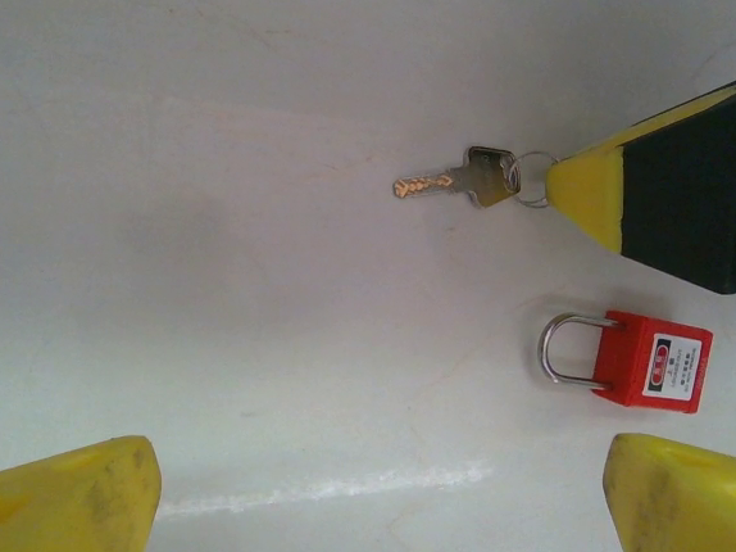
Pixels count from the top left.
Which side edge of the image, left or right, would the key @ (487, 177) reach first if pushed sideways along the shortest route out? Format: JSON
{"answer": "right"}
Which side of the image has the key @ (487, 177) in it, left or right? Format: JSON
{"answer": "right"}
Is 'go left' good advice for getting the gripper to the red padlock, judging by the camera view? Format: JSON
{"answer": "no"}
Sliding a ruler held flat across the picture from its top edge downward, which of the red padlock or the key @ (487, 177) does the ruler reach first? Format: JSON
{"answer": "the key"}
